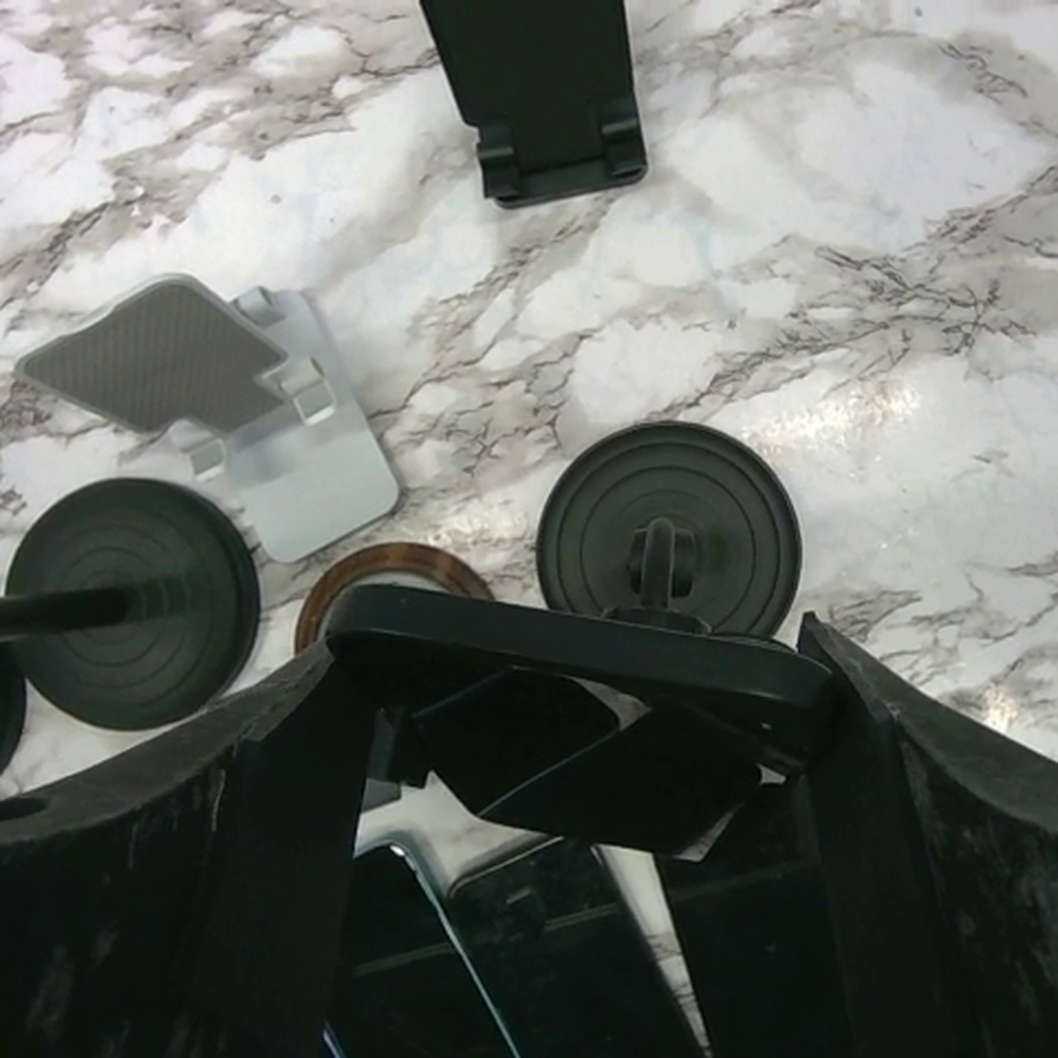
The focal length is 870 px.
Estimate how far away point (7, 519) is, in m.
0.395
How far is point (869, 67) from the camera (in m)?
0.374
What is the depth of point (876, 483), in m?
0.373
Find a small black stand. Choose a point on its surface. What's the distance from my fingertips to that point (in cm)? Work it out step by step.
Where the fingertips would meet: at (591, 648), depth: about 14.9 cm
Small black stand: at (536, 67), depth: about 32.0 cm
Ahead = object depth - fingertip depth = 32.0 - 14.9 = 17.1 cm
Right of the fingertips: about -2.8 cm
Down from the fingertips: about -19.3 cm
Distance = sqrt(ahead^2 + right^2 + down^2) = sqrt(17.1^2 + (-2.8)^2 + (-19.3)^2) = 25.9 cm
